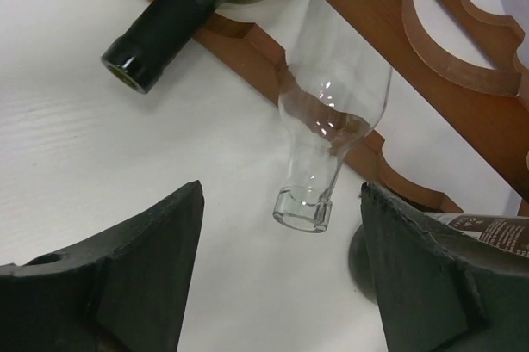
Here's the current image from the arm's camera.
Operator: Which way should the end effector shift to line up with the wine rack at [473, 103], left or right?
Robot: Right, no doubt.
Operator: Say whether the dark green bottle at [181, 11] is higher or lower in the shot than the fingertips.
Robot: In the shot, the dark green bottle at [181, 11] appears higher than the fingertips.
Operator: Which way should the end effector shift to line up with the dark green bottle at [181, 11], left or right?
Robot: Left, no doubt.
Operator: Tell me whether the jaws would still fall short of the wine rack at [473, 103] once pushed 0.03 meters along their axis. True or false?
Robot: True
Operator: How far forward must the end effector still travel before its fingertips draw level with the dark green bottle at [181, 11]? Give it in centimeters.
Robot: About 10 centimeters.
